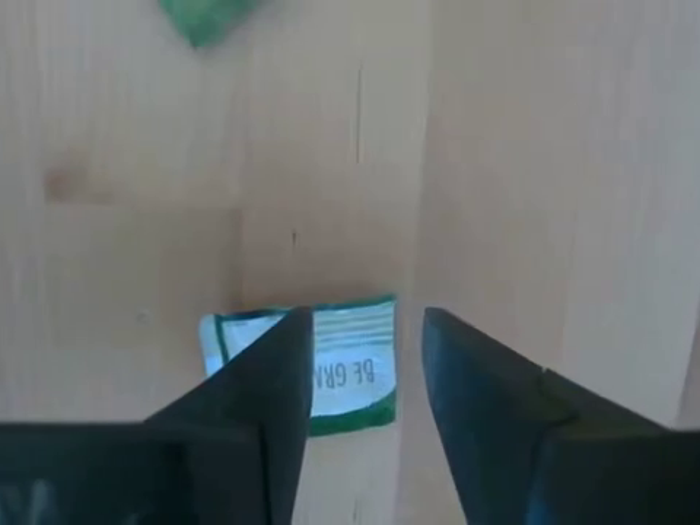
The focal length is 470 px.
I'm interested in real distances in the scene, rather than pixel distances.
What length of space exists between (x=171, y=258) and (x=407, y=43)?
0.267 feet

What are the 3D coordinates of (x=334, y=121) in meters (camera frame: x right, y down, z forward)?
(-0.004, -0.036, 0.120)

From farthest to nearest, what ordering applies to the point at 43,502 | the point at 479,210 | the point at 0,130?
the point at 479,210, the point at 0,130, the point at 43,502

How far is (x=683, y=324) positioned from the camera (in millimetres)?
155

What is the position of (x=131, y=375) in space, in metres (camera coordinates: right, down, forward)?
(-0.058, 0.030, 0.121)

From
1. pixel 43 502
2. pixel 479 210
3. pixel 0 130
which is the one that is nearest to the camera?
pixel 43 502

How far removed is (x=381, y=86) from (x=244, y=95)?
0.035 metres

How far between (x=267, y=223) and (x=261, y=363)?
0.177 ft

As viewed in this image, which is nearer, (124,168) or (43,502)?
(43,502)

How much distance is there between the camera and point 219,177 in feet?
0.383

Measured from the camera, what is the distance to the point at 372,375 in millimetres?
135

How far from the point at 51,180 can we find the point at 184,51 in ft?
0.146

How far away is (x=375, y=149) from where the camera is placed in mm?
124

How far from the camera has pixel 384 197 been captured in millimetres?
127

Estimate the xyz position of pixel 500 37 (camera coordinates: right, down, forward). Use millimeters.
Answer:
(39, -59, 125)

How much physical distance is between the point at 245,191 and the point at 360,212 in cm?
3.1

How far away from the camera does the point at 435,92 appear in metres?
0.124

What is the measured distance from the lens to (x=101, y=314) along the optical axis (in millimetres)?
117

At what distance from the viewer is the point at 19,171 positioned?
0.107 m

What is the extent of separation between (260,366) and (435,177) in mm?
77

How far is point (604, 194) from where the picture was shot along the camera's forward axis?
14.0 centimetres

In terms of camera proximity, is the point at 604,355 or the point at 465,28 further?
the point at 604,355

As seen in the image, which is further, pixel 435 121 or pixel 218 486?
pixel 435 121
